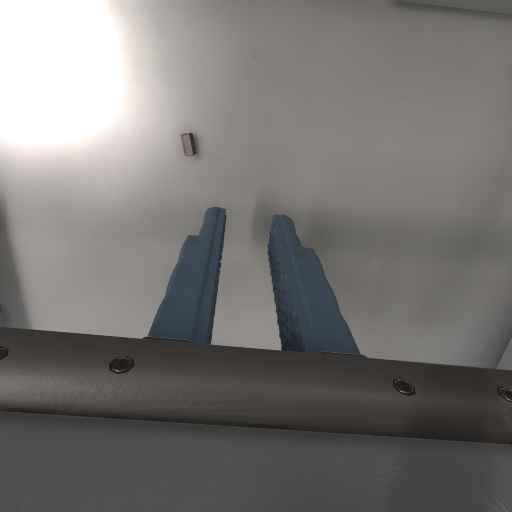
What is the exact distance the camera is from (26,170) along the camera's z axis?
23.8 centimetres

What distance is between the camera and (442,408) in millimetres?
71

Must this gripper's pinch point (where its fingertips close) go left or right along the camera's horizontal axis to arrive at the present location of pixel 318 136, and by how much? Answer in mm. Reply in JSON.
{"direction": "right", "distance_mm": 47}

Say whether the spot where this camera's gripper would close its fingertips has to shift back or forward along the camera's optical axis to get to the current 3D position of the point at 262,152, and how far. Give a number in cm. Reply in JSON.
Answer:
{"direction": "forward", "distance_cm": 3.0}

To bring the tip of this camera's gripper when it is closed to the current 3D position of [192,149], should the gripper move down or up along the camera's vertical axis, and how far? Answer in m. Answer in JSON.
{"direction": "up", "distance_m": 0.054}

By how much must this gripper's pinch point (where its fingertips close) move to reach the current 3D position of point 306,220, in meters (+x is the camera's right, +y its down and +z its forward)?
(0.042, -0.011, 0.052)

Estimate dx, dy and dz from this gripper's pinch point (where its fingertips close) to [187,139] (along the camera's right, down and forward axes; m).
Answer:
(-0.039, -0.060, 0.018)

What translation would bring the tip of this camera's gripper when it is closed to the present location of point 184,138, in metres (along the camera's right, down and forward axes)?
(-0.041, -0.060, 0.018)

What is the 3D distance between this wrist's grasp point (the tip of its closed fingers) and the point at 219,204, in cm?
5.4

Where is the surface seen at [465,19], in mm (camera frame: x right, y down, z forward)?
(124, -140, 208)

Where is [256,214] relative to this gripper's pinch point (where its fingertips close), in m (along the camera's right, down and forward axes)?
(0.005, -0.015, 0.049)

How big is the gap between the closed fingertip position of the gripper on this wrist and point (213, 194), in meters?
0.056

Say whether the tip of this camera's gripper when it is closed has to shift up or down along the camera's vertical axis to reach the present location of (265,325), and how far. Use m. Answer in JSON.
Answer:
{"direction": "down", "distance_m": 0.074}

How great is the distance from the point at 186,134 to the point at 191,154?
13 millimetres

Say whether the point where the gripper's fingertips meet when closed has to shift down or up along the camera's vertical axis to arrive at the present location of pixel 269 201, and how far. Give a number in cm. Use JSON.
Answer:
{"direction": "up", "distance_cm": 2.4}

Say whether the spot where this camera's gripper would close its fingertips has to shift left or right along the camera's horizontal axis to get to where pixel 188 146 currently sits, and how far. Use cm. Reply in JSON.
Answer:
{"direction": "left", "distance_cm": 3.9}

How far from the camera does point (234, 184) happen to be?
24.6 cm

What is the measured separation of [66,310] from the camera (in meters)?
0.287
